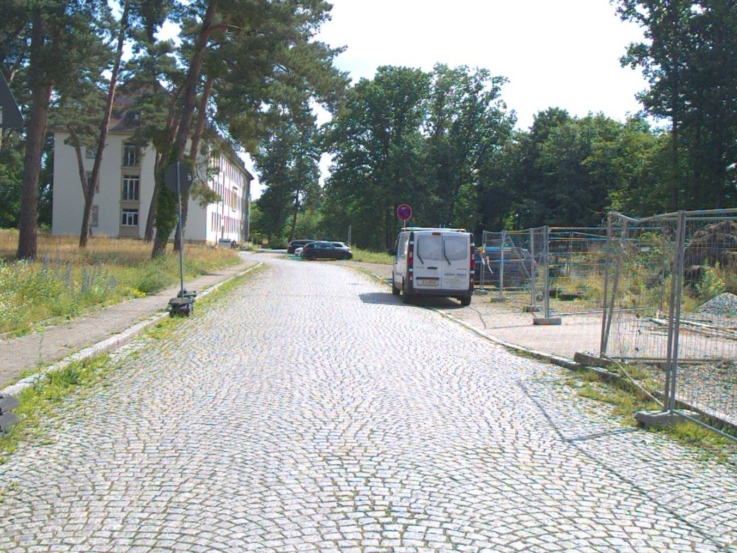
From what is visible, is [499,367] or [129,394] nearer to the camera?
[129,394]

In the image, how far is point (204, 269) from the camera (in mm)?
35324

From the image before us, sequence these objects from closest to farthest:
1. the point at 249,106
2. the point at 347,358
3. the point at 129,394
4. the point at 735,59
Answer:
the point at 129,394
the point at 347,358
the point at 249,106
the point at 735,59

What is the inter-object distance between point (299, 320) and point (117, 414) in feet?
29.3

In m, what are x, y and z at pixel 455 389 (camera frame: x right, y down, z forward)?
(0.94, 1.17, 9.61)

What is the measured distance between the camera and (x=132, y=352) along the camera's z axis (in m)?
11.9

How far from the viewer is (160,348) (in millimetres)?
12455

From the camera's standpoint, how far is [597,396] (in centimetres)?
1007

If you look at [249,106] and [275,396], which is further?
[249,106]

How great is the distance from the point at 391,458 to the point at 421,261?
56.9 ft

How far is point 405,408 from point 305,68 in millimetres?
29727

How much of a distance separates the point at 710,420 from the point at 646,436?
1184 mm

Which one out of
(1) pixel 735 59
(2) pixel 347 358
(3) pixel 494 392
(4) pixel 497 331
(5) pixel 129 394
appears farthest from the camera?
(1) pixel 735 59

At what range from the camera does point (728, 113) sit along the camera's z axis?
7218cm

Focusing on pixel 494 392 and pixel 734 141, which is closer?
pixel 494 392

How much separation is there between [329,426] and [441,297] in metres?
19.4

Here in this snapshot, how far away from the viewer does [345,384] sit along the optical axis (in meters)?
9.57

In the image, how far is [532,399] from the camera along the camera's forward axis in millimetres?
9414

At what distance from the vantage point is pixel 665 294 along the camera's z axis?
23958mm

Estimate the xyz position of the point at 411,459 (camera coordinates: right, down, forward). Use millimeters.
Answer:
(308, 1252, 6388)

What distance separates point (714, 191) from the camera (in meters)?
72.7

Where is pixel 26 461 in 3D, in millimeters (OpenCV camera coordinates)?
(-2297, 1188, 5845)

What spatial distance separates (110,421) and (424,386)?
3.64 metres
